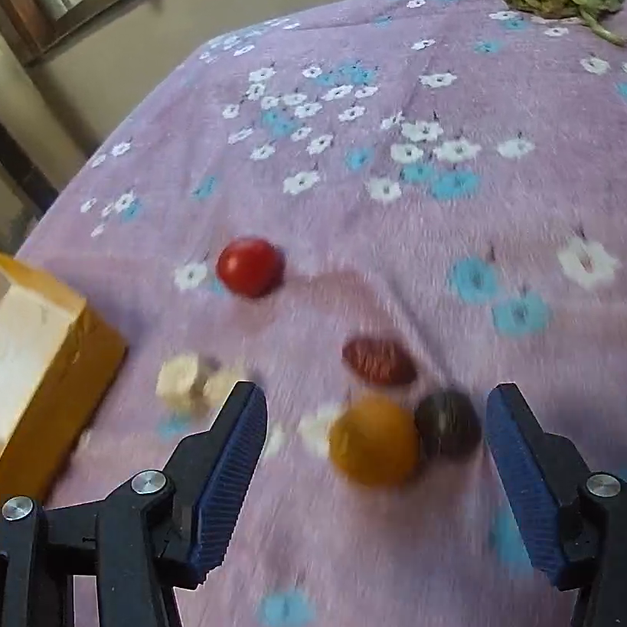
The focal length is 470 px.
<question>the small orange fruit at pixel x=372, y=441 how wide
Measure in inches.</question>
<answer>approx. 1.2 in</answer>
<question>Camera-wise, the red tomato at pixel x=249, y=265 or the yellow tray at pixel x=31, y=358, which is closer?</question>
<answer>the red tomato</answer>
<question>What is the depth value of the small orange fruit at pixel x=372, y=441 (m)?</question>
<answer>approx. 0.143 m</answer>
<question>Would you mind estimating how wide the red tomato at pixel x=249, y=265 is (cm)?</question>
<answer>approx. 3.4 cm</answer>
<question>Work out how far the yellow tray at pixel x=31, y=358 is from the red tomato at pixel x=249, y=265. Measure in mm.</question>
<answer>approx. 205 mm</answer>
